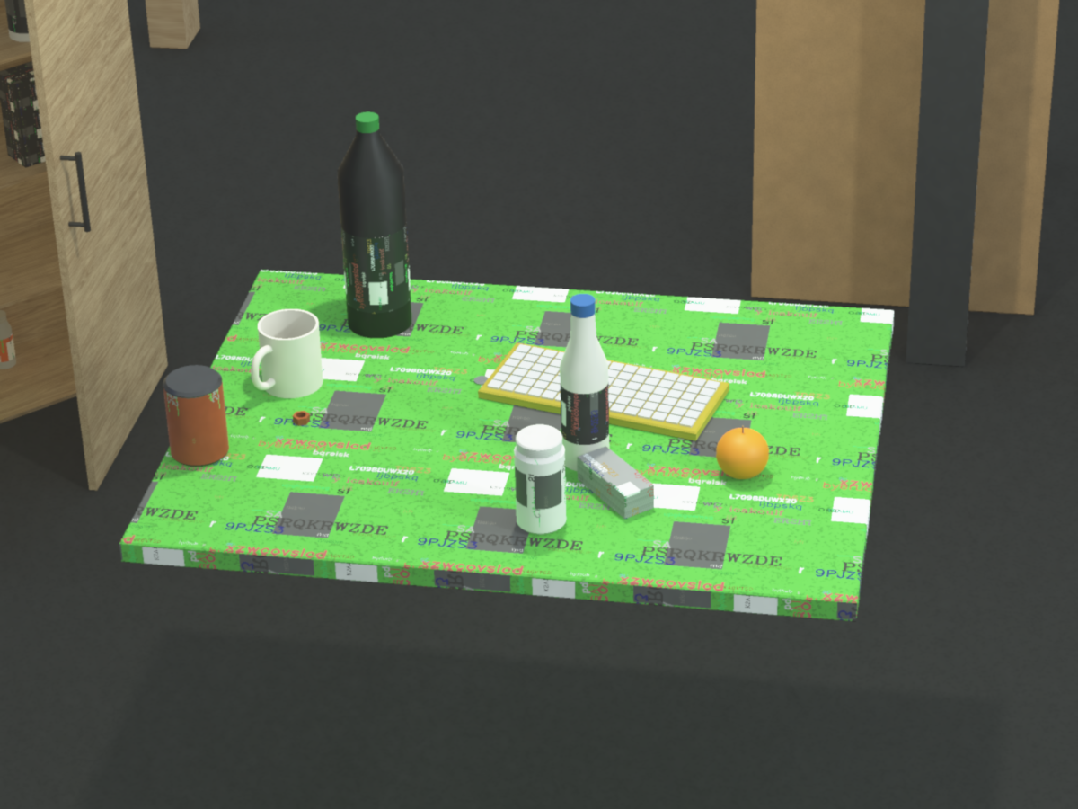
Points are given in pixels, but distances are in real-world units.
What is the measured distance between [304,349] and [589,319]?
0.433 metres

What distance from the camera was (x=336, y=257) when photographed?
542.9 cm

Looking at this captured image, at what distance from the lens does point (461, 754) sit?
4.137 m

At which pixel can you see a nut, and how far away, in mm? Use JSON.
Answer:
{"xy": [301, 418], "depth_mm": 3593}

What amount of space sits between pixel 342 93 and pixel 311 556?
111.68 inches

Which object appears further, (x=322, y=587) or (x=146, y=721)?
(x=322, y=587)

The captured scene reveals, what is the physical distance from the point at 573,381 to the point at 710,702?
37.84 inches

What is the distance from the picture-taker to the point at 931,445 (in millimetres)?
4813

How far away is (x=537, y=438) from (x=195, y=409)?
1.481ft

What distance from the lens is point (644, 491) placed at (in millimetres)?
3396

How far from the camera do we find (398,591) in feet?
14.730

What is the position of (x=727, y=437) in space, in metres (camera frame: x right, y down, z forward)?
(0.233, 0.041, 3.447)

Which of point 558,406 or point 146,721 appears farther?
point 146,721

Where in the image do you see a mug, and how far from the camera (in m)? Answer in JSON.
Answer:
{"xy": [288, 354], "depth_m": 3.619}

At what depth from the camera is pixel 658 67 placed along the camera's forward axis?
240.82 inches

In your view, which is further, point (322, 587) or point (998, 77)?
point (998, 77)

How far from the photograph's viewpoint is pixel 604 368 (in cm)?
342.7

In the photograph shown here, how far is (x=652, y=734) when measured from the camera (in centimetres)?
416.5

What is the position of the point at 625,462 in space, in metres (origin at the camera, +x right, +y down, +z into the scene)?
(0.107, 0.072, 3.442)
